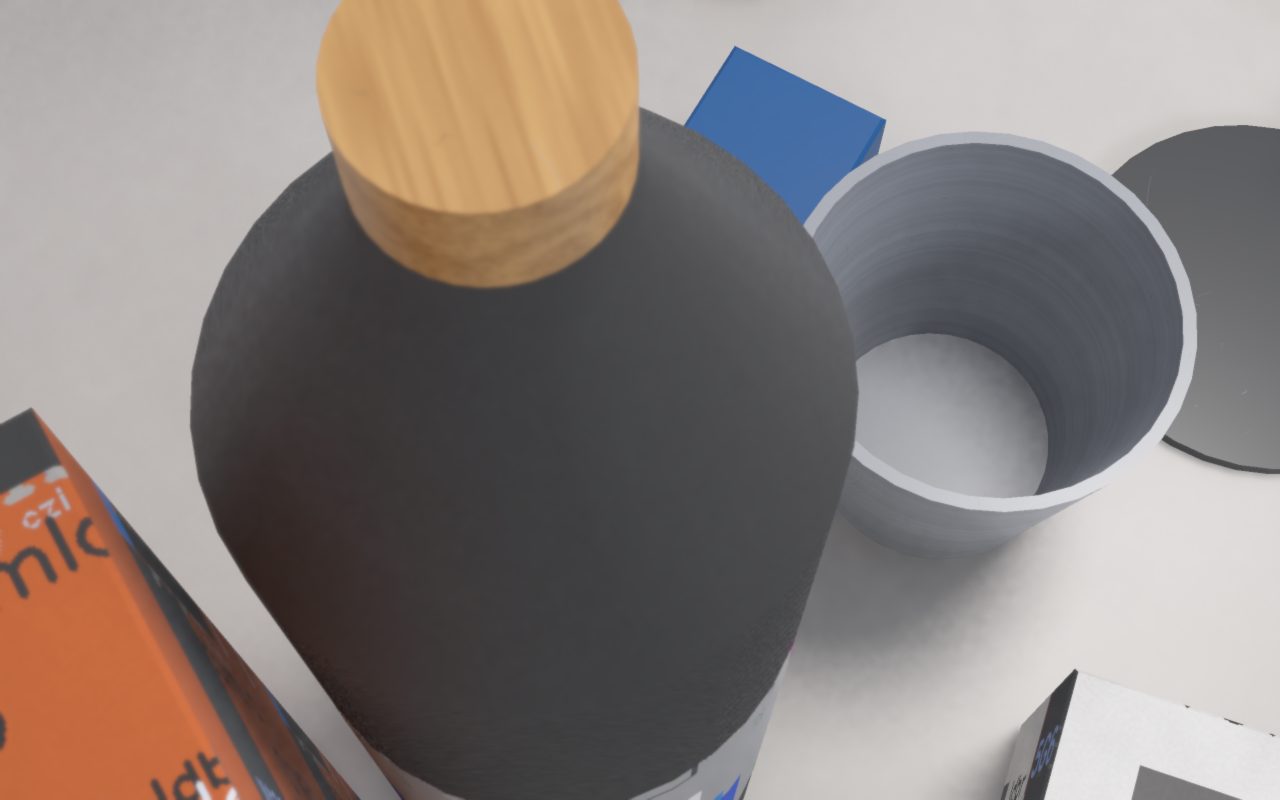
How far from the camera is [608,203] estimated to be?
18.1 cm

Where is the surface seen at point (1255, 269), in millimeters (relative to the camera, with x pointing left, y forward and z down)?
(-165, 506, -35)

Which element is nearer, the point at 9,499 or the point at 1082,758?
the point at 9,499

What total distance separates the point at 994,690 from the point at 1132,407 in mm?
83

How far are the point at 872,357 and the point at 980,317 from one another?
1.18 inches

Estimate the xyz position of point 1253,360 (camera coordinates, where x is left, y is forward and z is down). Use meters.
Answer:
(-0.162, 0.496, -0.010)

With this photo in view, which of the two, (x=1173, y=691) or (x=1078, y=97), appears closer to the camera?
(x=1173, y=691)

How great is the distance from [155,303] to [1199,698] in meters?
0.290

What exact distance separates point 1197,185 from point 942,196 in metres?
0.106

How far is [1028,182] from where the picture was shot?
1.442ft

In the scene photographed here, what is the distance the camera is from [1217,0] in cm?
54.1

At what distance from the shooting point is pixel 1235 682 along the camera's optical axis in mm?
469

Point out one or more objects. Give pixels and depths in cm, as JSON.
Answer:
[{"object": "bottle", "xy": [526, 413], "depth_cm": 20.0}]

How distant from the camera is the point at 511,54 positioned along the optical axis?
17.5 cm

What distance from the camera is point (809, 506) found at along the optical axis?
0.236m

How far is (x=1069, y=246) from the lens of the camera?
44.9 cm

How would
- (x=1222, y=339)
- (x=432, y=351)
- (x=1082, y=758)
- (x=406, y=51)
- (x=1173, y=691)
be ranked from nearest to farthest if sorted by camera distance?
(x=406, y=51)
(x=432, y=351)
(x=1082, y=758)
(x=1173, y=691)
(x=1222, y=339)

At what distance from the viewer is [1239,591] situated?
0.478 metres
